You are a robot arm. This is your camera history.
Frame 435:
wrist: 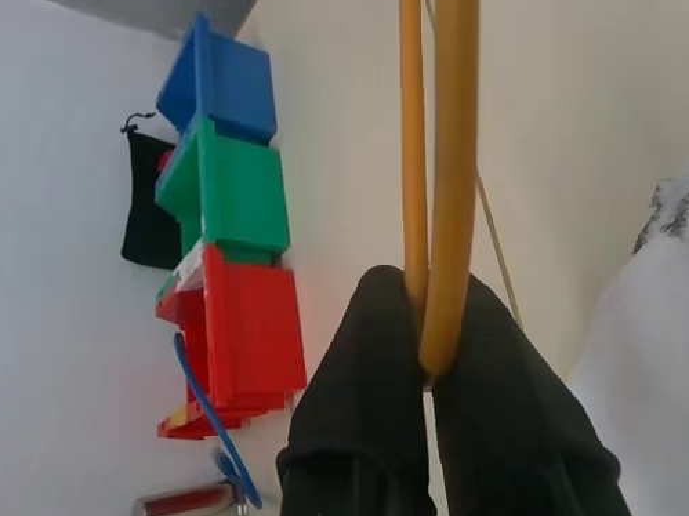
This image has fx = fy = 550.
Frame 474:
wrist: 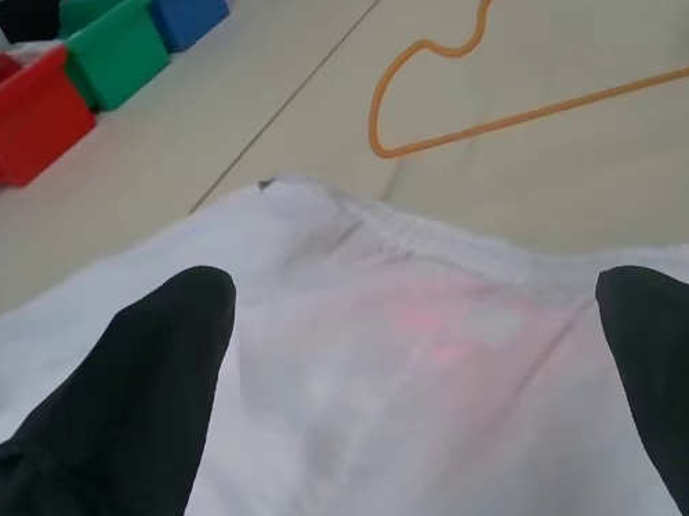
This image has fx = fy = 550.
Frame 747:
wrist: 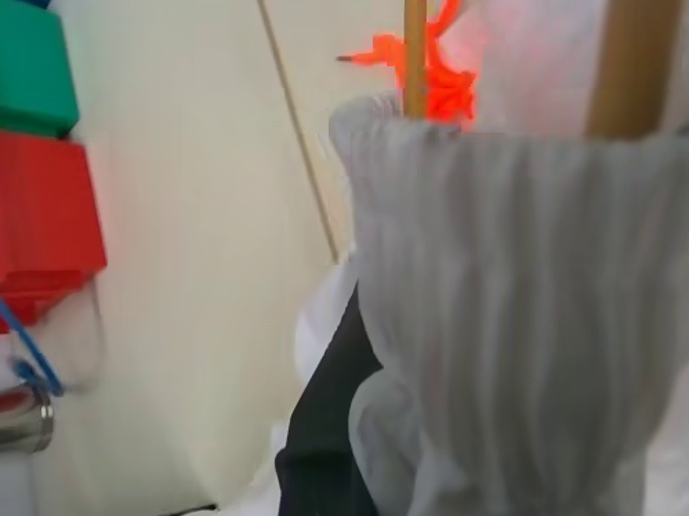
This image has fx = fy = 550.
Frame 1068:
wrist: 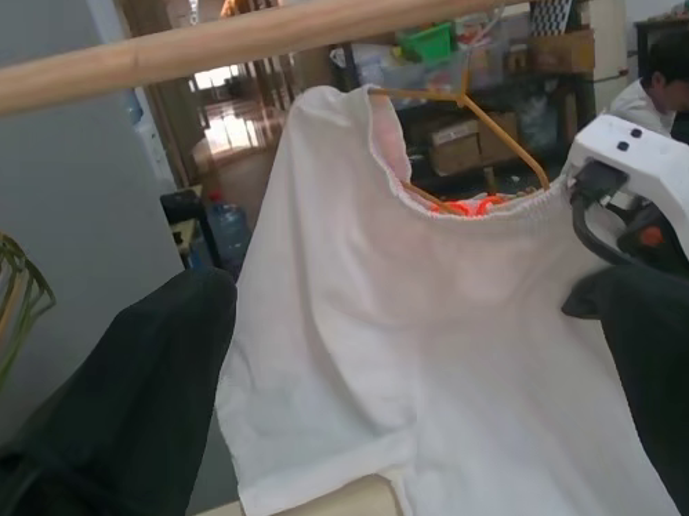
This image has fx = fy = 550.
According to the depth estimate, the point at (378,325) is 15.4 inches from the camera.
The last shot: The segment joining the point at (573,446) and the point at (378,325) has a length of 5.9 inches.
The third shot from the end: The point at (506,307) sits 8.6 inches from the camera.
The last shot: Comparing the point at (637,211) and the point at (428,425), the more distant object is the point at (428,425).
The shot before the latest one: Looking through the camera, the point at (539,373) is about 2.7 inches away.
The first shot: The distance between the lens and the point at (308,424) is 2.5 inches.
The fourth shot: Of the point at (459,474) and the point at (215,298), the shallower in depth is the point at (215,298).
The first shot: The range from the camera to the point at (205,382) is 18.5 inches.
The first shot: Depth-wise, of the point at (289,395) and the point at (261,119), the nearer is the point at (289,395).
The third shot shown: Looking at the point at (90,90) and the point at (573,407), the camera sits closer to the point at (573,407).
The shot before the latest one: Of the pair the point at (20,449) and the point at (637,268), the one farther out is the point at (20,449).
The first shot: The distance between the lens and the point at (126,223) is 23.5 inches.
